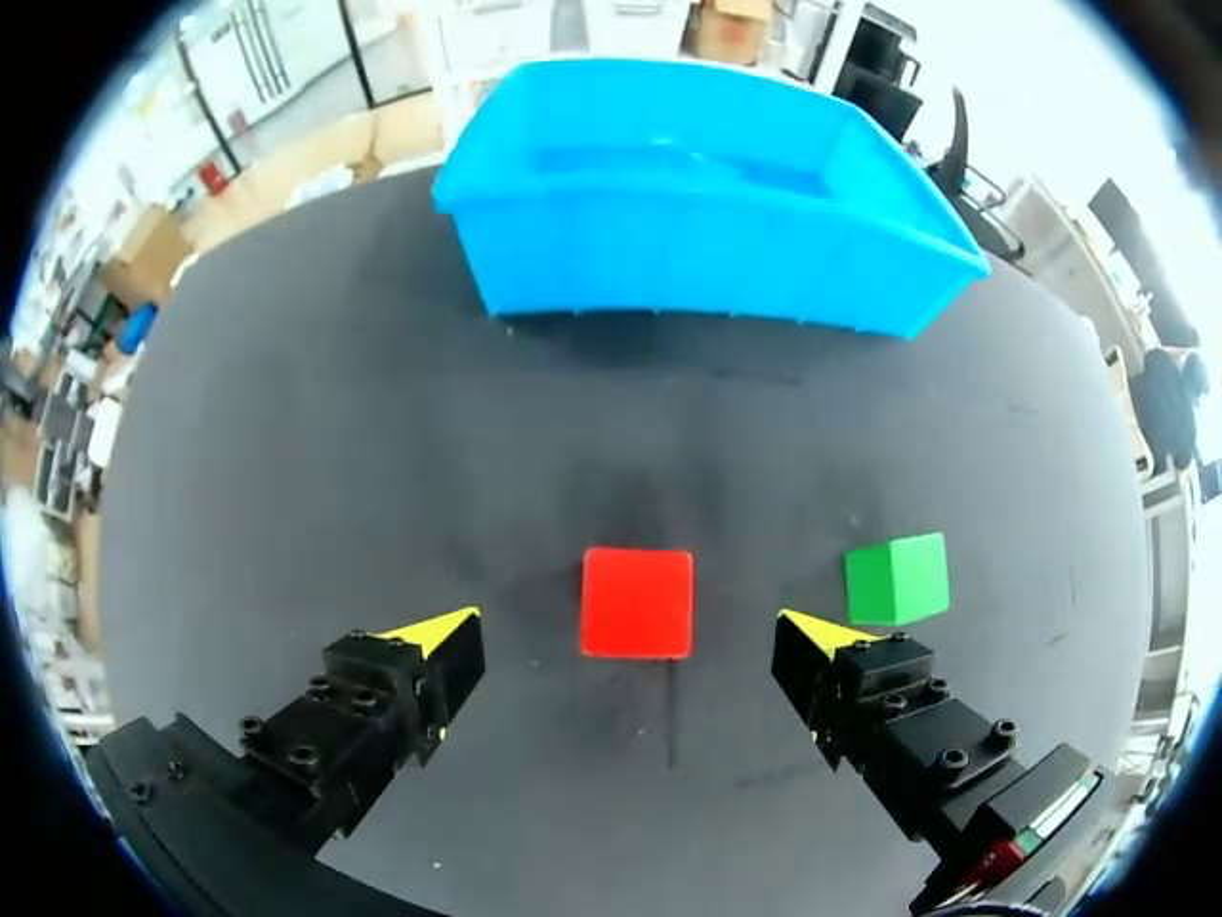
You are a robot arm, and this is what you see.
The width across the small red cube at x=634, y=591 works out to 1 inch.
